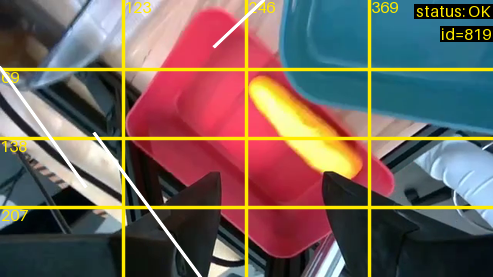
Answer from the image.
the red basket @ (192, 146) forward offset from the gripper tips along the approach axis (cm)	14.8
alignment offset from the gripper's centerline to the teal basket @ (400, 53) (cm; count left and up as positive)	-11.5, +5.4
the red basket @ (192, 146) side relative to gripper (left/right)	left
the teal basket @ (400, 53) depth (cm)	20.5
